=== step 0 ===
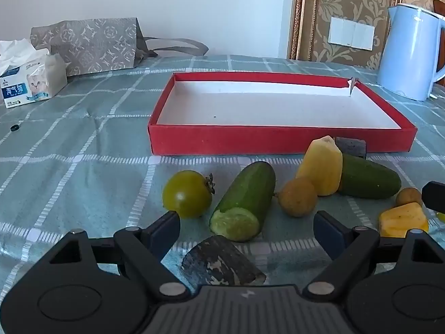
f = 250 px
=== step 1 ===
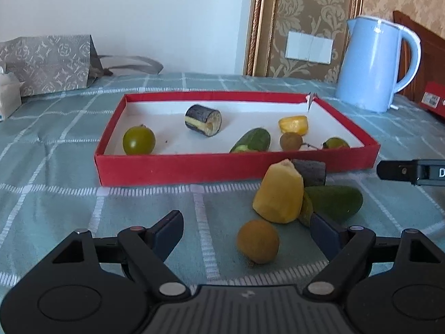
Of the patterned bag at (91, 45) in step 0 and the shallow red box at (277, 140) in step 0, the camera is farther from the patterned bag.
